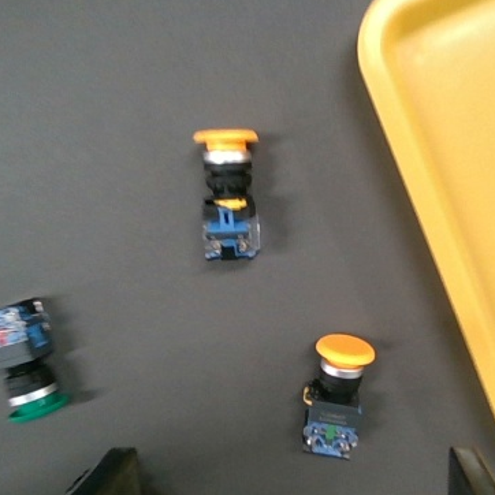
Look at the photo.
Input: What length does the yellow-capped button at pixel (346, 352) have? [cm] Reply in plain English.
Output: close to 4 centimeters
